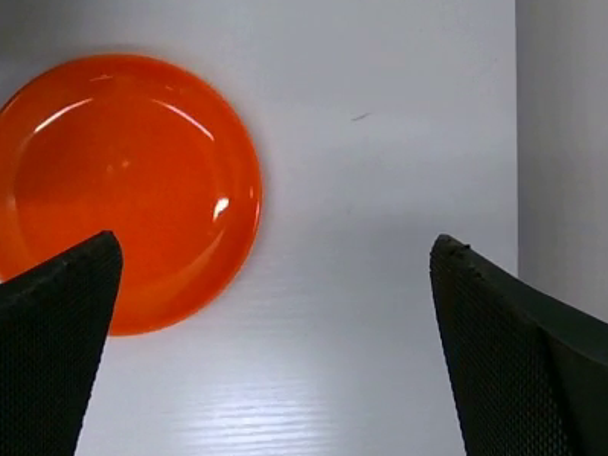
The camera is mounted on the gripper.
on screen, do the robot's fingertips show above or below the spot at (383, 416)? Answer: In the 2D image, the robot's fingertips are above the spot at (383, 416).
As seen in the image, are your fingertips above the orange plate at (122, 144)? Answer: No.
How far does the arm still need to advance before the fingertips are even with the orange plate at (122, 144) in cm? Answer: The fingertips would come level with the orange plate after a forward move of 14.2 centimetres.
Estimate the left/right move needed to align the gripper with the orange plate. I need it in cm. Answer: The lateral offset of the orange plate from the gripper fingertips is 9.2 centimetres to the left.
